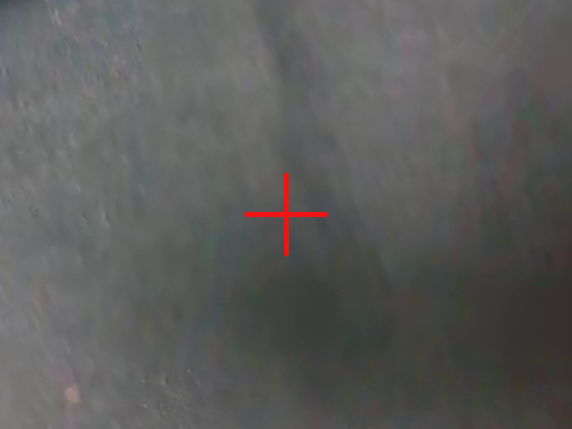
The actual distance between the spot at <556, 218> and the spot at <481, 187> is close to two centimetres.
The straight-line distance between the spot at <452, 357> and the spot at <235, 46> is ten centimetres.
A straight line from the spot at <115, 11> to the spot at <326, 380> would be eleven centimetres long.
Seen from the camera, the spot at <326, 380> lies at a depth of thirty-four centimetres.
